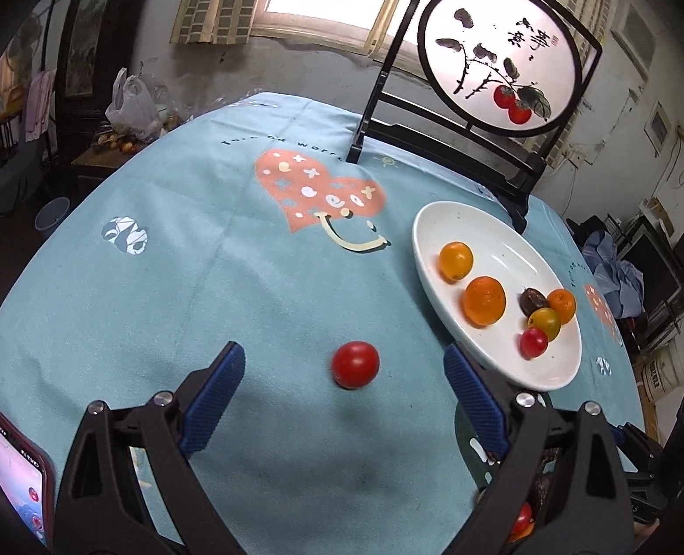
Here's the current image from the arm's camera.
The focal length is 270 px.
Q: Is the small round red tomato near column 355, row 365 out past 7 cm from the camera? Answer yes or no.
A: Yes
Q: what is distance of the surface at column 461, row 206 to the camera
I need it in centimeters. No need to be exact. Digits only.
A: 32
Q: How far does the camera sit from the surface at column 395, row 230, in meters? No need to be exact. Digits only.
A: 0.29
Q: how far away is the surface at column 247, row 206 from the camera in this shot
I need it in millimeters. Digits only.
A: 233
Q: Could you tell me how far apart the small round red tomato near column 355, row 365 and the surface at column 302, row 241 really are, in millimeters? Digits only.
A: 120
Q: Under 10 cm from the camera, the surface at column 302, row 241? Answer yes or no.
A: No
